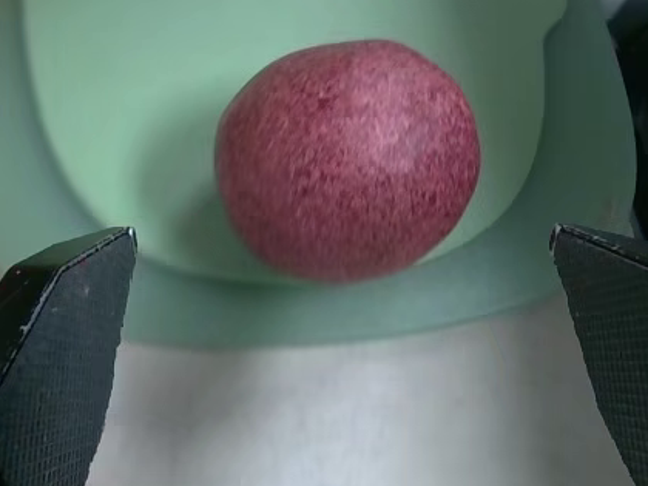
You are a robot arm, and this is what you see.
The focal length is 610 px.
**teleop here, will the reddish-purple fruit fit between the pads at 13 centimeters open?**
Yes

